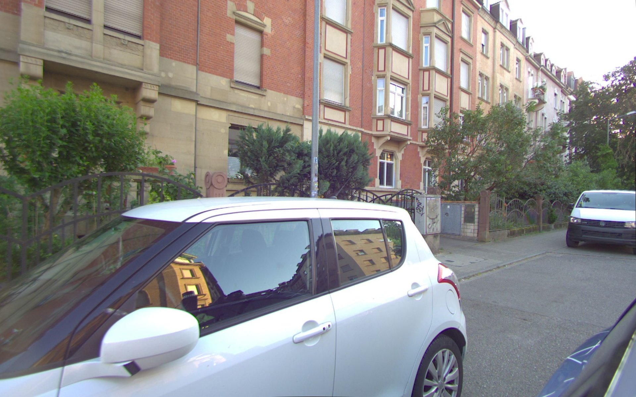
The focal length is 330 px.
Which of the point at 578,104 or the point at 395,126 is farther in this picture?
the point at 578,104

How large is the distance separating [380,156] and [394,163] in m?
2.39

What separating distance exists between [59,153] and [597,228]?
1353 centimetres

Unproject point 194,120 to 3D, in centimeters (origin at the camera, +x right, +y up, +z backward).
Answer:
(-380, 229, -1047)

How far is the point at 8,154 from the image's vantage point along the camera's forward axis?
146 inches

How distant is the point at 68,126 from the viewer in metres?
3.82

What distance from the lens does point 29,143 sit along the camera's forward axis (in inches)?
136

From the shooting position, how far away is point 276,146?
626 centimetres

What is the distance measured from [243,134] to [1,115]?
316cm

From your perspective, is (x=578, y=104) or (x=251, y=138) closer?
(x=251, y=138)

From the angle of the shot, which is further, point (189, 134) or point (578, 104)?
point (578, 104)

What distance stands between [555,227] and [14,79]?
68.3 feet

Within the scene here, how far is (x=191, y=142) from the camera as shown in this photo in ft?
34.2

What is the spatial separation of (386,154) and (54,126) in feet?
52.0

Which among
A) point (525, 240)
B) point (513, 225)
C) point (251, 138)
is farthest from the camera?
point (513, 225)

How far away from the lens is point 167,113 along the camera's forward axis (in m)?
9.93

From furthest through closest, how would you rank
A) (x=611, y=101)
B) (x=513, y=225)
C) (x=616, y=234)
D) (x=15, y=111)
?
(x=611, y=101) > (x=513, y=225) > (x=616, y=234) > (x=15, y=111)

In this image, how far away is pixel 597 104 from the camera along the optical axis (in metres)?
28.9

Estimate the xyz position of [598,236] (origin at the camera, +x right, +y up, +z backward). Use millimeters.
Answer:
(8850, -1244, -10221)

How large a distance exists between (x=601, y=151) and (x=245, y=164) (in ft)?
112

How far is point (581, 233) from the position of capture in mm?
10586

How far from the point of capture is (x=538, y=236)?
13.3 m

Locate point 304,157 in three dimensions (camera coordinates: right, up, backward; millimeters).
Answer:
(-175, 680, -6332)
